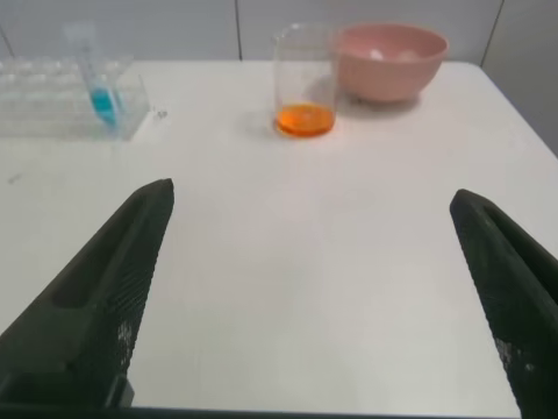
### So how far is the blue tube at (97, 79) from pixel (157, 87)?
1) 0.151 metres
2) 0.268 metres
1) 0.151 metres

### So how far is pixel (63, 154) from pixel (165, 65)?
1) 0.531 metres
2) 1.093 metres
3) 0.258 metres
3) 0.258 metres

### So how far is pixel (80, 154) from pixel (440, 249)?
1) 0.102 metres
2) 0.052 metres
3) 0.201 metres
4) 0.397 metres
4) 0.397 metres

